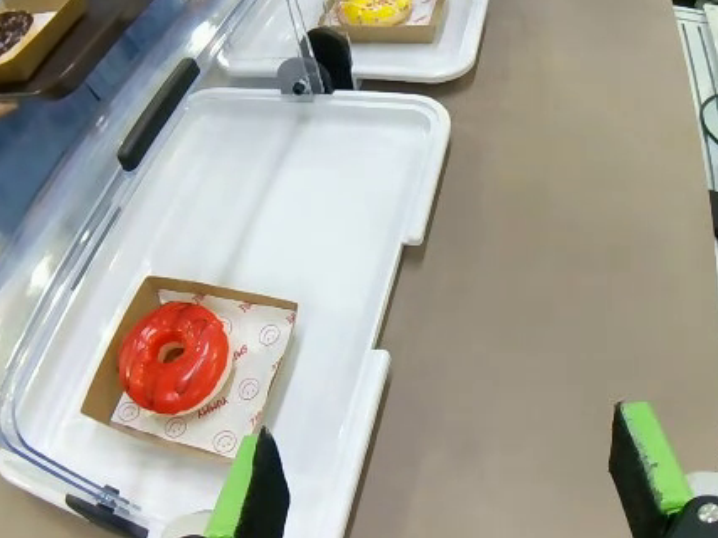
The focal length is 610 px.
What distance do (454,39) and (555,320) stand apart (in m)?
0.37

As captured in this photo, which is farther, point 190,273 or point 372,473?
point 190,273

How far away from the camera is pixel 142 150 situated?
1.098 feet

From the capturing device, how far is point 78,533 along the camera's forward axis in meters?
0.41

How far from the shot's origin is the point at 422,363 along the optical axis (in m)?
0.45

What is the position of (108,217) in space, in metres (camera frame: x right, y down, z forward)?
(-0.141, -0.028, 0.323)

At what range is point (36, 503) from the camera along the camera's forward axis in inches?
16.70

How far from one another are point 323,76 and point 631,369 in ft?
1.31

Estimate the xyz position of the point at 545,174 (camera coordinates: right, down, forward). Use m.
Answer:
(0.171, -0.087, 0.538)

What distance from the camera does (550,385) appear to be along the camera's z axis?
1.386 ft

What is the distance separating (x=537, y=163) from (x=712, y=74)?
0.50 metres

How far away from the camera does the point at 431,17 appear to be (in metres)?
0.68

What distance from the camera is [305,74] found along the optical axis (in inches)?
22.71

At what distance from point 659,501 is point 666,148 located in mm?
531

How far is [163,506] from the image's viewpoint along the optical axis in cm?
40.5

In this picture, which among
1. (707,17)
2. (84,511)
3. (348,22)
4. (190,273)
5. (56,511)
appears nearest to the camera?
(84,511)

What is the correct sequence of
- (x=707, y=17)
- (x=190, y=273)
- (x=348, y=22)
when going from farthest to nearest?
(x=707, y=17)
(x=348, y=22)
(x=190, y=273)

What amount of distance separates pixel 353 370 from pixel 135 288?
218mm

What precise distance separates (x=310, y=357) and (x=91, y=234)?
0.661 ft

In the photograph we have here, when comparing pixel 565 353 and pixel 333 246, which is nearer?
pixel 565 353

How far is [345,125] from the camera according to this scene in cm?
60.1

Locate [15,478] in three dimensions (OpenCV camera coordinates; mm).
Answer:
(-273, 166, 411)

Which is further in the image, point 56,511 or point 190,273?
point 190,273
